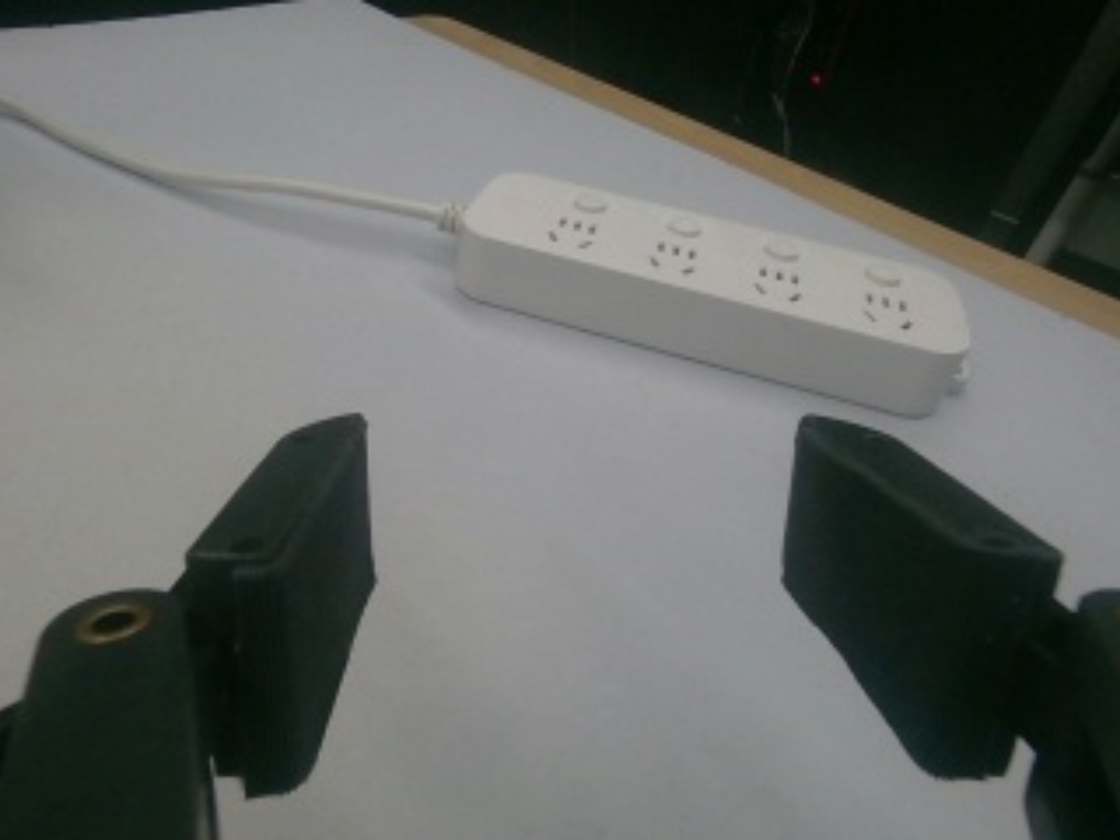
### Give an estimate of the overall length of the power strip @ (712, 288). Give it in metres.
I'd put the power strip @ (712, 288) at 0.190 m.

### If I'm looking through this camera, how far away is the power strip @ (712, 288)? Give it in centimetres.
Somewhere near 28.8 cm.

